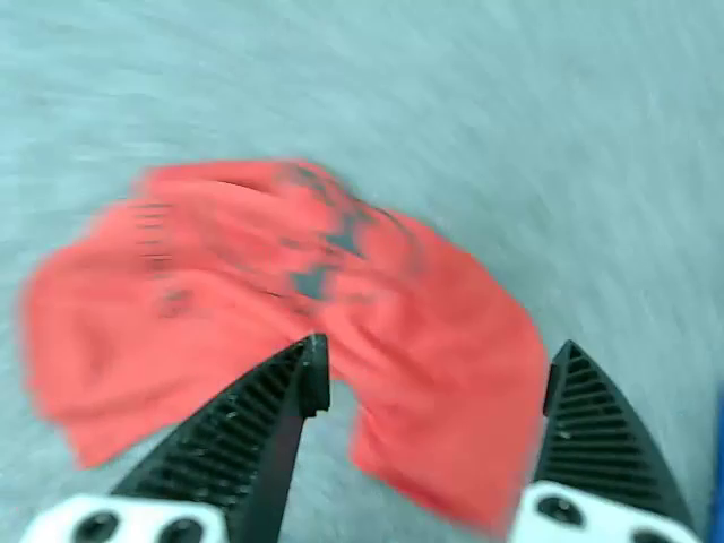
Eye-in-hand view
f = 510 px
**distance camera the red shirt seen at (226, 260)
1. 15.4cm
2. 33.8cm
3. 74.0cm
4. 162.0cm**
2

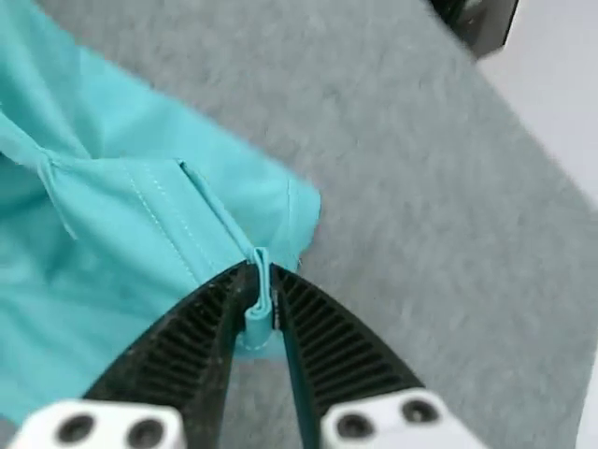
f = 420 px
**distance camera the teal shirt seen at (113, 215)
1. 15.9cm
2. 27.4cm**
1

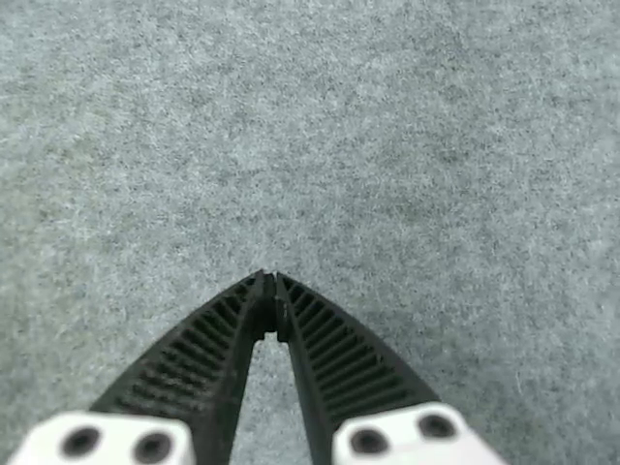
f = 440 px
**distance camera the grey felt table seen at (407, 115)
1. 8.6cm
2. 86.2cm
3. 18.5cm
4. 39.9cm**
3

